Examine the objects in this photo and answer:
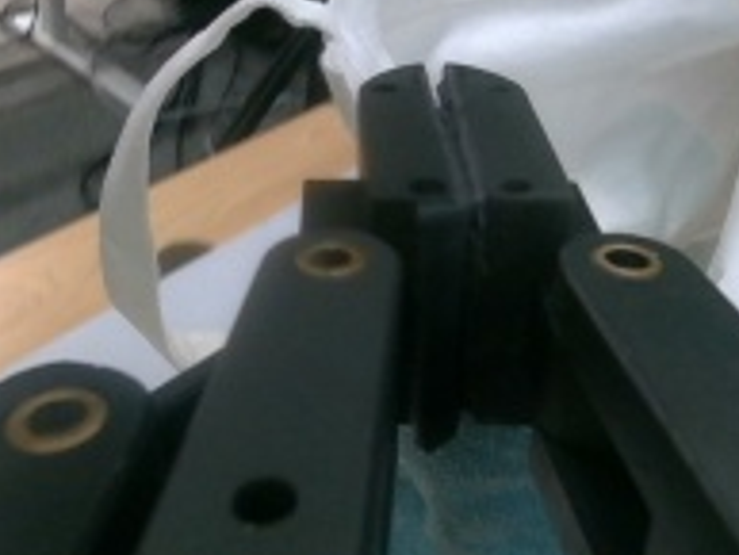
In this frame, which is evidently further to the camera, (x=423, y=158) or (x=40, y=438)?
(x=423, y=158)

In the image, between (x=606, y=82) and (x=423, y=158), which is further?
(x=606, y=82)

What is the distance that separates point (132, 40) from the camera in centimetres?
200.0

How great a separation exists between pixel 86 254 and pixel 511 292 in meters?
0.52

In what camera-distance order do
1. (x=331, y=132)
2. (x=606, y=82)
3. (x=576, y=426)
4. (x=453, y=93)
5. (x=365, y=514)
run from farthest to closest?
(x=331, y=132), (x=606, y=82), (x=453, y=93), (x=576, y=426), (x=365, y=514)

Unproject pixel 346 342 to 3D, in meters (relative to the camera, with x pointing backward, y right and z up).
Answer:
(-0.070, -0.002, -0.005)

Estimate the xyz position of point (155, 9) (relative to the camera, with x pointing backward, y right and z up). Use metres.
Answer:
(-2.134, -0.563, 0.704)

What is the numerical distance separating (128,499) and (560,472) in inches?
1.76

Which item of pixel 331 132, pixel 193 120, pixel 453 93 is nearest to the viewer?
pixel 453 93

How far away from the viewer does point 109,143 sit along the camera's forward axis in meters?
1.69

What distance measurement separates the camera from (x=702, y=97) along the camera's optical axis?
0.20 metres

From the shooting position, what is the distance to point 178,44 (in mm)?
2015

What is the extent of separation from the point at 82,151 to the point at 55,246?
1.17 m

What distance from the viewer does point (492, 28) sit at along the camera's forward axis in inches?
7.78

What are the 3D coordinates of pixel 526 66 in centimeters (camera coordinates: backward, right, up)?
(-19.7, 3.8, 5.1)

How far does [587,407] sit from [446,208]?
0.03m

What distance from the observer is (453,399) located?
0.10 meters

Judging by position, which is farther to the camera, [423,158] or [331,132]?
[331,132]

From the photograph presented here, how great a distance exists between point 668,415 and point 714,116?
0.16 metres

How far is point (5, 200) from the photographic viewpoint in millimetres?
1503

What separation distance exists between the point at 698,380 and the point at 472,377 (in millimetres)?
32

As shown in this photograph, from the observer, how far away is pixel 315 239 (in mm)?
85

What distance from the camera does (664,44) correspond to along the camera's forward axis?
197mm
